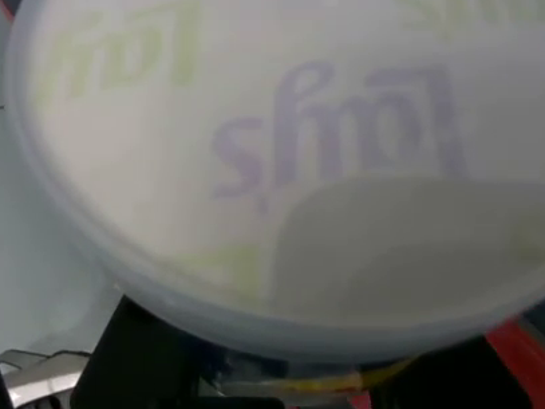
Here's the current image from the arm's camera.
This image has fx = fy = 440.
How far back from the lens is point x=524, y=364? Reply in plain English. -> Roughly 26.0 cm from the viewpoint.
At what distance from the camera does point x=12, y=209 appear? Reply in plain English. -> Close to 128.0 cm.
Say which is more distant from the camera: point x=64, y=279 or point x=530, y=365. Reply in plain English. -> Point x=64, y=279 is further away.
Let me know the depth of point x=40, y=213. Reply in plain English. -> Roughly 126.5 cm from the viewpoint.
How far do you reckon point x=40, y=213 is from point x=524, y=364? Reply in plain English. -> Around 131.1 cm.
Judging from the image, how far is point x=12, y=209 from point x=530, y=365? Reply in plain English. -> approx 139.1 cm
